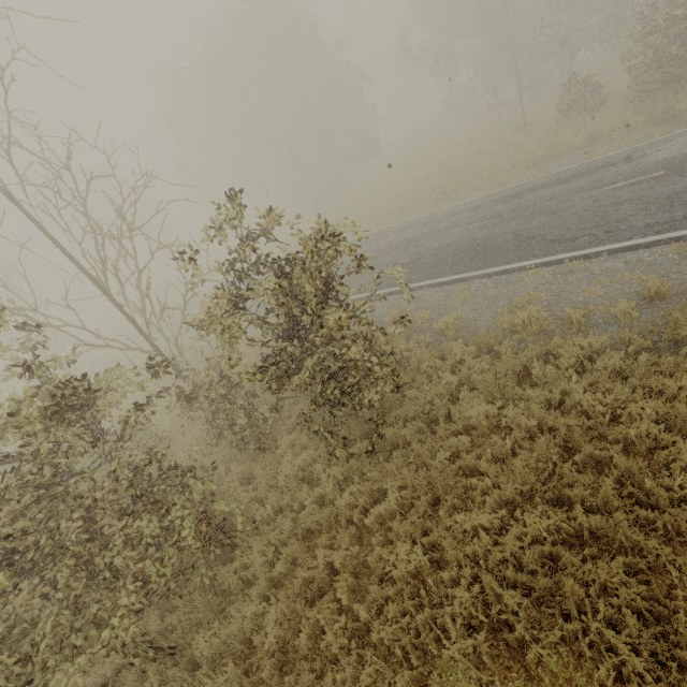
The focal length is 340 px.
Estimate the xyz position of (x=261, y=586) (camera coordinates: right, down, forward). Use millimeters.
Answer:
(-1453, 4302, 6078)

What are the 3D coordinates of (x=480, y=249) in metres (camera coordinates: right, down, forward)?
(4.73, -3.25, 11.88)

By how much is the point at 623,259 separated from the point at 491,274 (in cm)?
317

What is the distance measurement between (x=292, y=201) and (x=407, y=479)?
33385 mm

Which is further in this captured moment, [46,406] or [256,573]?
[256,573]

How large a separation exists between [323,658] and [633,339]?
7663mm

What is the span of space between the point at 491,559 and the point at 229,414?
6308 millimetres

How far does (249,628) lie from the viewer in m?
5.70

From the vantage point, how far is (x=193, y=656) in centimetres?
550

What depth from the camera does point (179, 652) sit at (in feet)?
19.2

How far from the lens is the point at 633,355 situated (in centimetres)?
603

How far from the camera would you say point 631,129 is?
14367 millimetres

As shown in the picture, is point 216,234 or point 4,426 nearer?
point 216,234

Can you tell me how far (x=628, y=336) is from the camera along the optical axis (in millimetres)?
6629

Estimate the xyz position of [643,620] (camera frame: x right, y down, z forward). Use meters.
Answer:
(3.47, 3.21, 3.97)

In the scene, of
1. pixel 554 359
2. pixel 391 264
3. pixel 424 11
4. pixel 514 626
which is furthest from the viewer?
pixel 424 11

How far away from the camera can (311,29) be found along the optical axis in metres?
28.5

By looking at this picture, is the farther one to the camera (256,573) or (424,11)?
(424,11)

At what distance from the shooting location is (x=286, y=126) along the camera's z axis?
2506cm

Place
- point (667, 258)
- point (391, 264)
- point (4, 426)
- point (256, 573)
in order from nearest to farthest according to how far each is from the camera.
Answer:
point (4, 426), point (256, 573), point (667, 258), point (391, 264)
